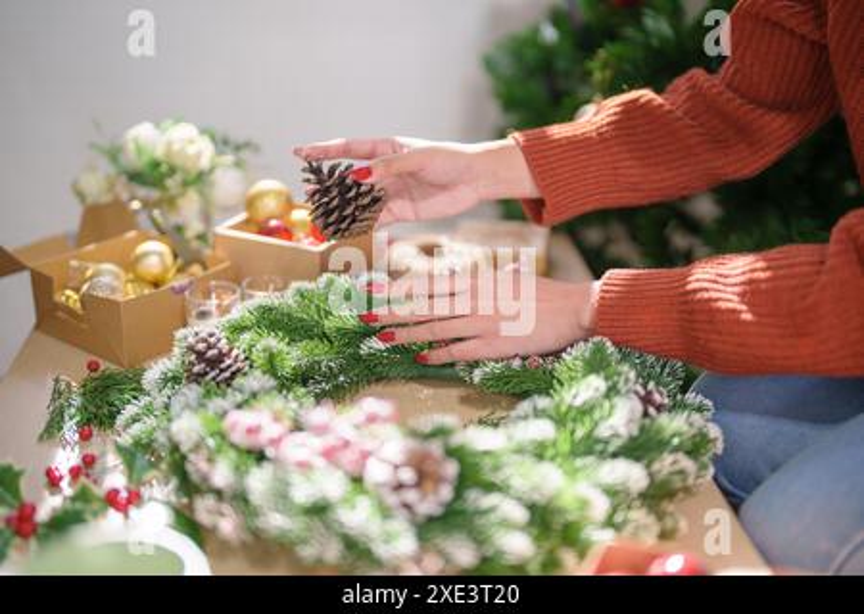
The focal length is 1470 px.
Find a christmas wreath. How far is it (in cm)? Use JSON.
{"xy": [375, 465], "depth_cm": 89.7}
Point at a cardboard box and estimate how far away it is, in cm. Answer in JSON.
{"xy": [285, 254], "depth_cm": 130.3}
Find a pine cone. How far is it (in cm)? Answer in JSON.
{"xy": [413, 478], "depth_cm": 89.3}
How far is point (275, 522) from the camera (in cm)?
88.5
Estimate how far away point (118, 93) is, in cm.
176.4
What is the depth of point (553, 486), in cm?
89.4
